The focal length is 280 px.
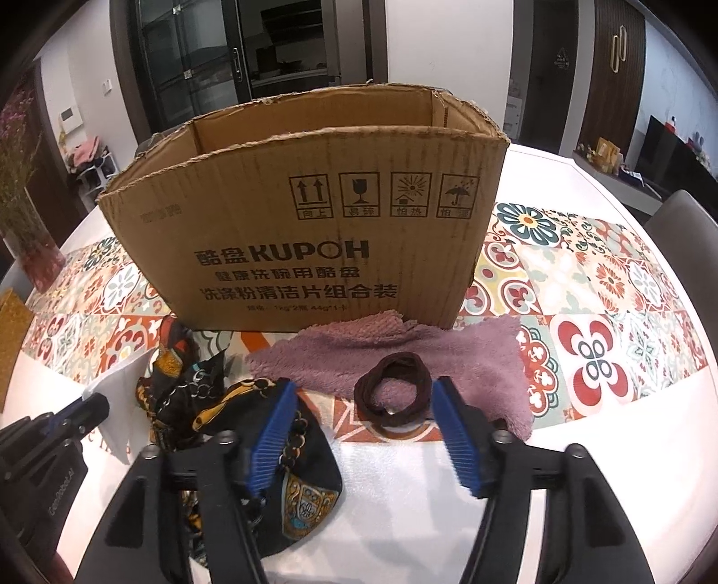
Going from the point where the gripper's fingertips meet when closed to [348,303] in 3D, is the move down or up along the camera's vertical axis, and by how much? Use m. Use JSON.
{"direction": "up", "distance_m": 0.040}

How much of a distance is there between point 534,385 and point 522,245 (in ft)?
0.566

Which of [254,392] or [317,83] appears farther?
[317,83]

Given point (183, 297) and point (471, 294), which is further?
point (471, 294)

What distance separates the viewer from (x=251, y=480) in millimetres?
60

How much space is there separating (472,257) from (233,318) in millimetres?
176

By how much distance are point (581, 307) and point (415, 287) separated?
19.9cm

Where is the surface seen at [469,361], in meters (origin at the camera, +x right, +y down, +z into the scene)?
(0.074, 0.036, 0.181)

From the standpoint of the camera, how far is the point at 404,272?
153 millimetres

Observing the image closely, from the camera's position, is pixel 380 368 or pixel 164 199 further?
pixel 380 368

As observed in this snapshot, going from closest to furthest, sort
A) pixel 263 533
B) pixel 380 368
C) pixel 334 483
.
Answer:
pixel 263 533 → pixel 334 483 → pixel 380 368

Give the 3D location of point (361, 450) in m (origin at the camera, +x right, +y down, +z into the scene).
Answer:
(-0.001, 0.090, 0.161)

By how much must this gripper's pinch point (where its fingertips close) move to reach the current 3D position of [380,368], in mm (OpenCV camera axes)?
(9, 0, 38)

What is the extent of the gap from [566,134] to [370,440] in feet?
9.852

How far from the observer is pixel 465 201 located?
113 mm

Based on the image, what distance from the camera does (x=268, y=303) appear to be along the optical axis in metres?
0.182

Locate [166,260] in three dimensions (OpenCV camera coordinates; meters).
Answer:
(-0.128, -0.032, 0.145)

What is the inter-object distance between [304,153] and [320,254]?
58 mm

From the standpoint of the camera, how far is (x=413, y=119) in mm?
198

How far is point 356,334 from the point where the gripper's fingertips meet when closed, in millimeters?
61

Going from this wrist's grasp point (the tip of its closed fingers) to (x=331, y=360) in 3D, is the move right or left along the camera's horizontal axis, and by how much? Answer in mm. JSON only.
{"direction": "left", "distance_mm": 23}

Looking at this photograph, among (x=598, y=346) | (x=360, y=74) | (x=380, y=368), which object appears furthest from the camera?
(x=360, y=74)

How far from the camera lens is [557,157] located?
0.488 m

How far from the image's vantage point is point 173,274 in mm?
157

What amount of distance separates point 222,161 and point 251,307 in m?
0.111

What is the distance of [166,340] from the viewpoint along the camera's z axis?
20.5 cm

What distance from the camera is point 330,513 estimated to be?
13.5cm
